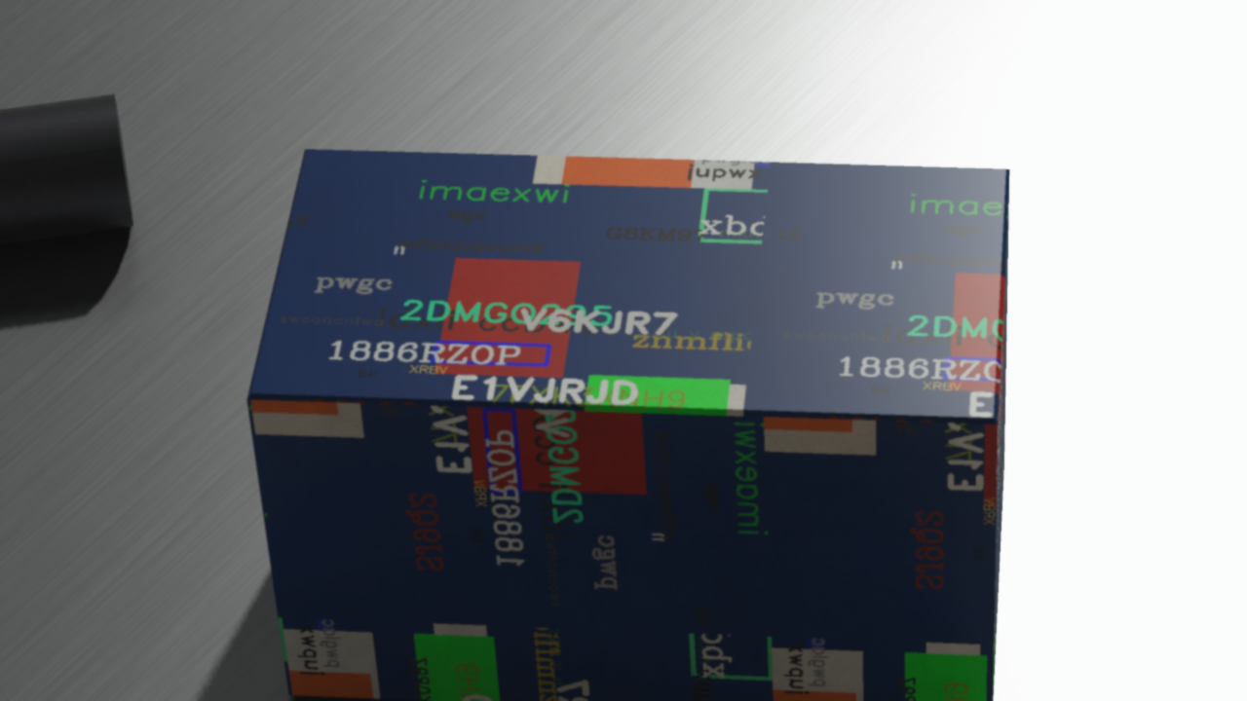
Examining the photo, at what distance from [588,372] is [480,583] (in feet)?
0.16

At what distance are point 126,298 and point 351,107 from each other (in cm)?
7.1

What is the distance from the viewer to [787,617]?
771mm

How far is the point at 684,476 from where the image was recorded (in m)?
0.75

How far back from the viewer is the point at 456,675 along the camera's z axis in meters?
0.79

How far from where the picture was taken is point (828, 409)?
0.74 metres

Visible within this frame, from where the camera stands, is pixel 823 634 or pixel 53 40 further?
pixel 53 40

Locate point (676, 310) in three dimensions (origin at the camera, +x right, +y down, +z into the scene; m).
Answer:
(0.009, -0.007, 0.758)

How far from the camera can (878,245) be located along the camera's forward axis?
0.77 meters

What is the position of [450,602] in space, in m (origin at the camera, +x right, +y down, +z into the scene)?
(-0.030, 0.044, 0.777)

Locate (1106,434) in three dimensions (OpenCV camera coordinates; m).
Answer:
(0.092, 0.016, 0.839)

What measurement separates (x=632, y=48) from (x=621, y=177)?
15.1 cm

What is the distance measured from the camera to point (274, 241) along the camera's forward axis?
89.1cm

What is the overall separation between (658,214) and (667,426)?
50mm

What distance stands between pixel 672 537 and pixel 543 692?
0.05 m

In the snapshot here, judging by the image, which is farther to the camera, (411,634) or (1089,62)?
(1089,62)

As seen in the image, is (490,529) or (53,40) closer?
(490,529)

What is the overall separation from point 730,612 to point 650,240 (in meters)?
0.07

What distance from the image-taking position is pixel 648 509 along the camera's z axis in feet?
2.48

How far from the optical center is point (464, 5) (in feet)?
3.10

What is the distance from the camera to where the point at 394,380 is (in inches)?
29.46
